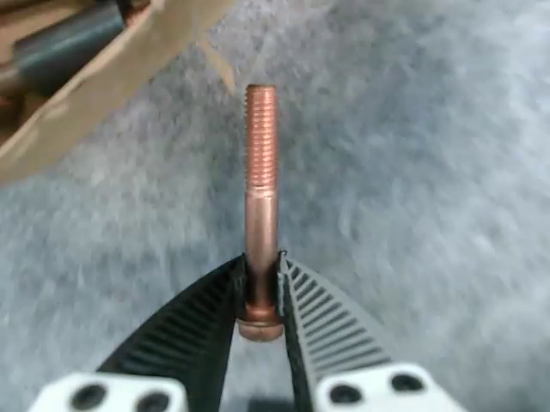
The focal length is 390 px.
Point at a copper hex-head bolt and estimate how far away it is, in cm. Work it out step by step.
Pixel: (262, 325)
Endpoints: (260, 85), (260, 340)
Size in pixels = 340 - 85 = 255 px
True size ~ 7.9 cm
Depth = focal length * true size / size in pixels = 390 * 7.9 / 255 = 12.1 cm
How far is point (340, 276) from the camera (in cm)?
15.4
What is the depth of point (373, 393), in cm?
7.2
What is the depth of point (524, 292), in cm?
15.0
